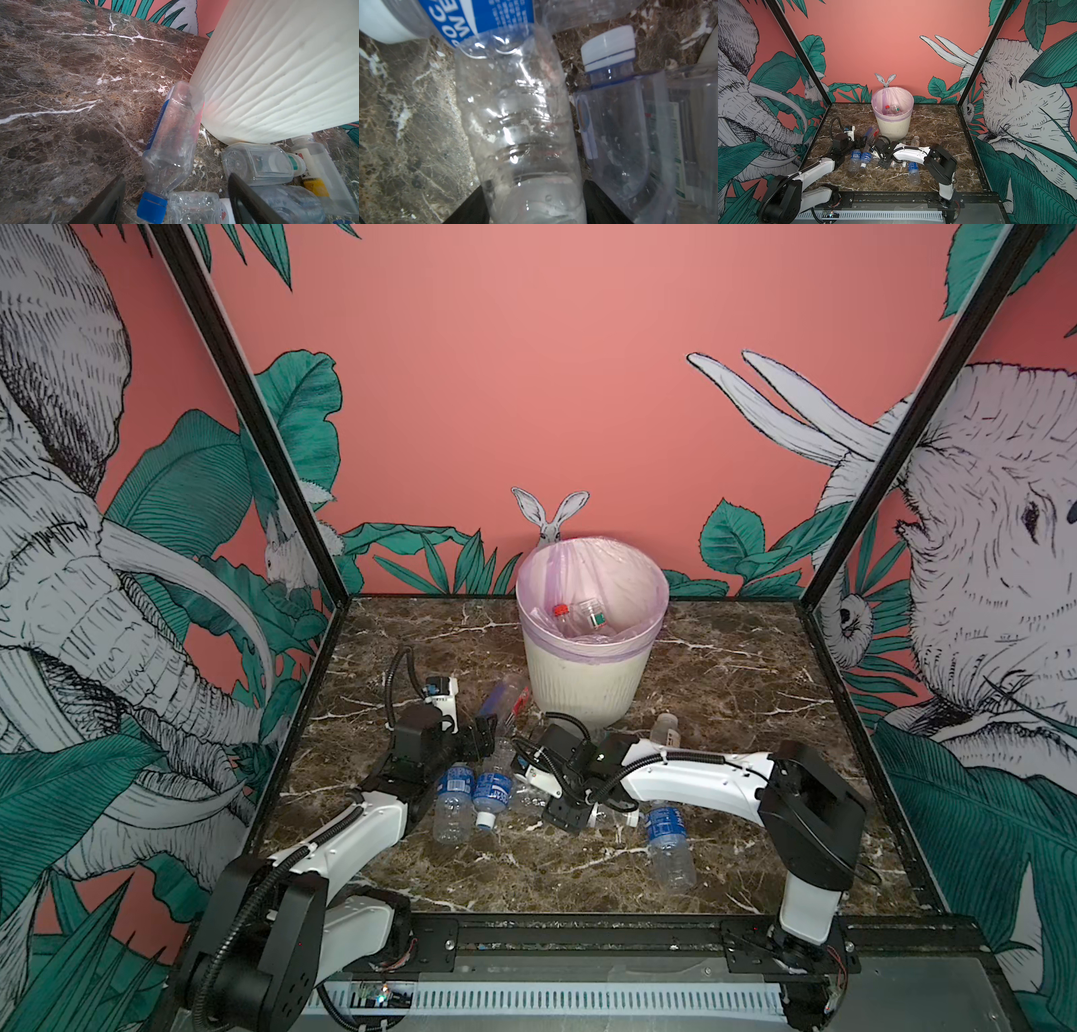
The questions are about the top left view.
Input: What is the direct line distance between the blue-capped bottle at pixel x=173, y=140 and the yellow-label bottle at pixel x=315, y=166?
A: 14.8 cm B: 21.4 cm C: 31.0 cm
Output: C
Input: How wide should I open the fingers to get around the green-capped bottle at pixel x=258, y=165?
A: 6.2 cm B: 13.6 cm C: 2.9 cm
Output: A
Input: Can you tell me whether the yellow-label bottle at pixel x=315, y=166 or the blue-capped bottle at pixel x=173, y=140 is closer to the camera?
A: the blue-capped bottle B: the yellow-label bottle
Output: A
